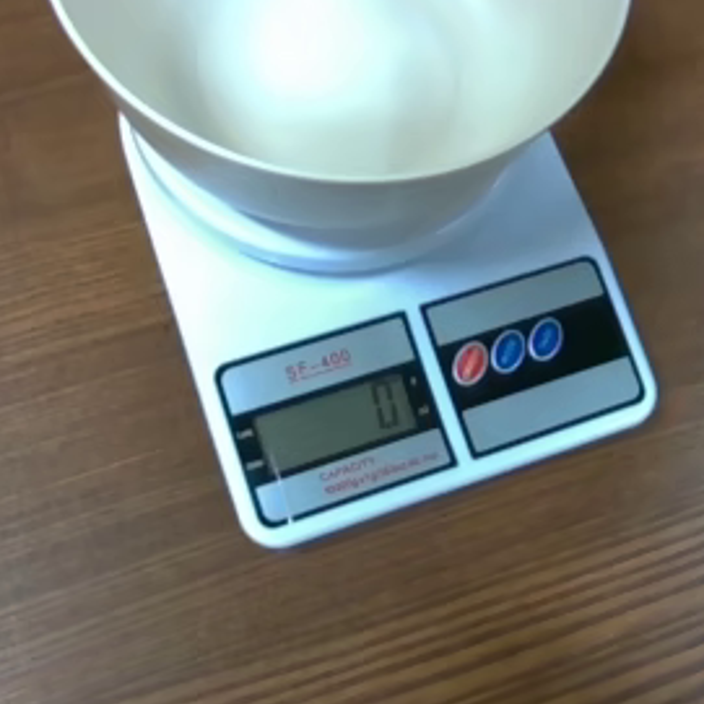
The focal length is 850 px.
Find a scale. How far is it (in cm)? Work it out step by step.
Position in the image: (424, 359)
Endpoints: (185, 342), (582, 209)
Size in the image = sqrt((582 - 185)**2 + (342 - 209)**2) = 419 px
Actual size ~ 14.9 cm
Distance from the camera = focal length * actual size / size in the image = 850 * 14.9 / 419 = 30.2 cm
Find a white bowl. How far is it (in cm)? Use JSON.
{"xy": [339, 53], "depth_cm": 29.4}
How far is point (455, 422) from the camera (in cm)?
28.4
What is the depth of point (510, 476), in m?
0.30
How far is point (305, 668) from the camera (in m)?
0.27
